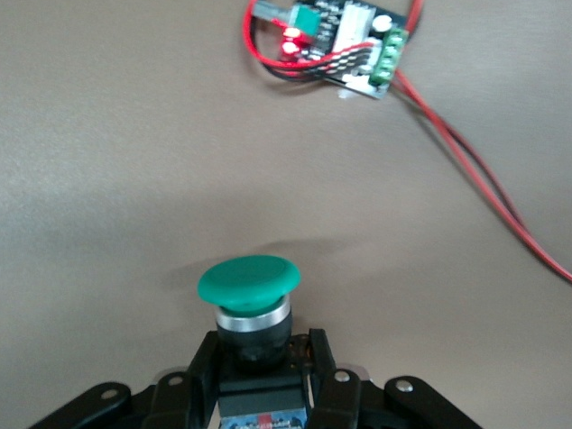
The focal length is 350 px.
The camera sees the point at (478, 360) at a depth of 18.5 cm.
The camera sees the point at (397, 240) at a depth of 17.2 cm.
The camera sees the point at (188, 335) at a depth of 17.3 cm.
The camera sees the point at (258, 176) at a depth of 16.3 cm.
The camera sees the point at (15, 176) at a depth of 15.6 cm.
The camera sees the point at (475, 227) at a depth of 17.3 cm.
